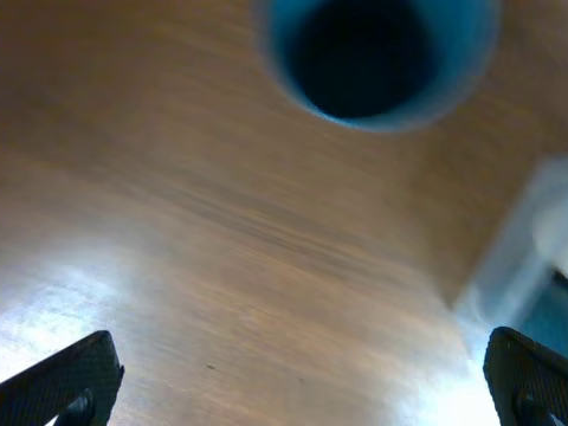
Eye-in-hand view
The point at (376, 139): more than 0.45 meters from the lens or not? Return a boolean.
False

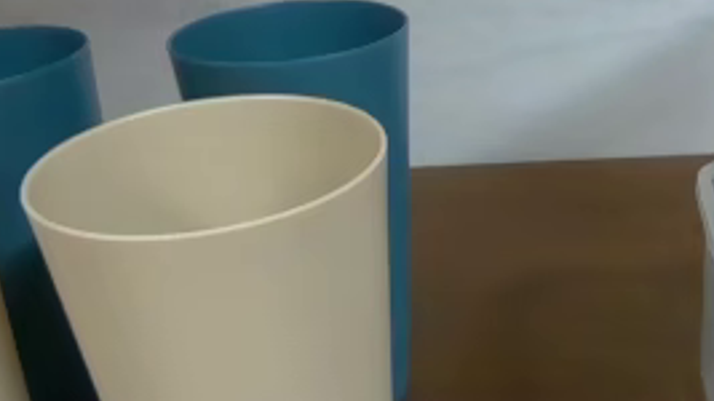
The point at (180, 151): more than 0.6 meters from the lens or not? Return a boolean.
False

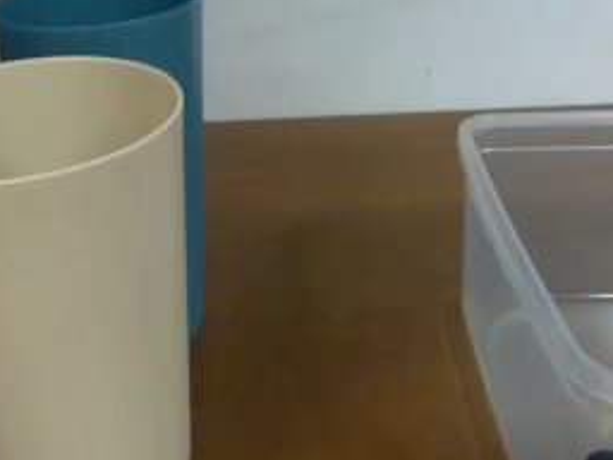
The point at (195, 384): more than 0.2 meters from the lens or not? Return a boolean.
True

